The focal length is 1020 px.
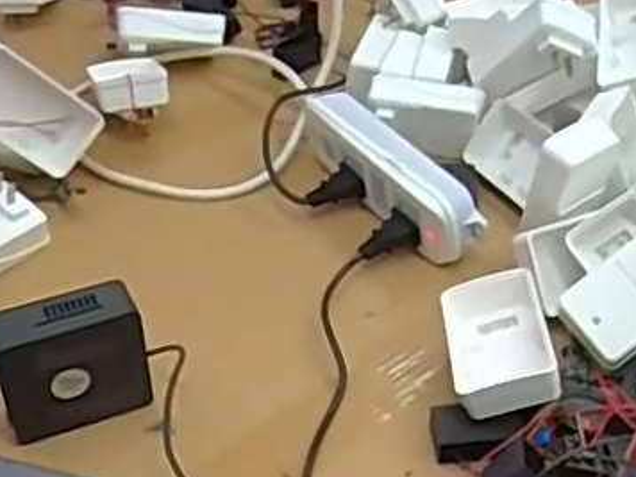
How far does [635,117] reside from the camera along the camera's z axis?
695 millimetres

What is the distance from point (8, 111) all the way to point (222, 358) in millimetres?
242

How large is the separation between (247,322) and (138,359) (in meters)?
0.093

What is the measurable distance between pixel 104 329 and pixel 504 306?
22.9 cm

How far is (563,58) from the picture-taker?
711mm

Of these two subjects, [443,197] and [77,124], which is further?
[77,124]

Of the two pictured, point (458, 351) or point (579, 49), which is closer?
point (458, 351)

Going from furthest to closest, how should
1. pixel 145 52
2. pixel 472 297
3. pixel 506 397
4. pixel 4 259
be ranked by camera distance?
pixel 145 52, pixel 4 259, pixel 472 297, pixel 506 397

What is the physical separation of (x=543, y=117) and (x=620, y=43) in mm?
75

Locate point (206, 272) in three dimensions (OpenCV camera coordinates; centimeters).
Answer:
(-7.4, 2.3, 68.4)

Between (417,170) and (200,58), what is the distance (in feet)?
0.870

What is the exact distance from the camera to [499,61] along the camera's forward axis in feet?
2.399

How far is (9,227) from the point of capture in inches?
26.29

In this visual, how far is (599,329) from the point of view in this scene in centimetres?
58.7

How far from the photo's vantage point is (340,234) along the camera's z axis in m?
0.691

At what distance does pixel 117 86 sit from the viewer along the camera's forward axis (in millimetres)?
763

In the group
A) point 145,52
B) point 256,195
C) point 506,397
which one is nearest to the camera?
point 506,397

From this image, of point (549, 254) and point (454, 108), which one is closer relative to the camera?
point (549, 254)

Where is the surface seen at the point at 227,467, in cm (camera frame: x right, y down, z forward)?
(-4.8, 12.2, 54.8)

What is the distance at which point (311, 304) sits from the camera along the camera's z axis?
0.641 meters

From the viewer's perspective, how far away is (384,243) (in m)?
0.677

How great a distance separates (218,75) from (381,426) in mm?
398

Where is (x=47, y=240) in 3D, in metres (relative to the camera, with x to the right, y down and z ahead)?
(-0.178, 0.001, 0.687)
